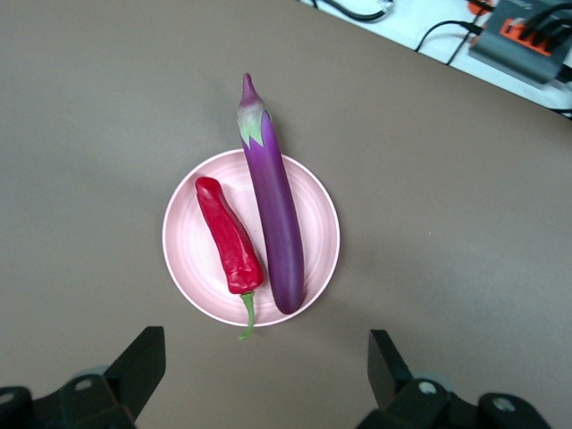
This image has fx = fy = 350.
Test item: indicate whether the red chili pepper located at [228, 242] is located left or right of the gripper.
left

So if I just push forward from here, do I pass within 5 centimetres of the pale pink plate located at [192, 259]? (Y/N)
N

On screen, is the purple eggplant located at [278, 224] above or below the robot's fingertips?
above

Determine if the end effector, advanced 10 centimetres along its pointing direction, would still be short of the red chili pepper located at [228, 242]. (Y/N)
Y

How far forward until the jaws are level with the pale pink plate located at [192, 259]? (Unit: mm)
243 millimetres

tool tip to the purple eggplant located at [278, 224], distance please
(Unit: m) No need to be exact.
0.20 metres

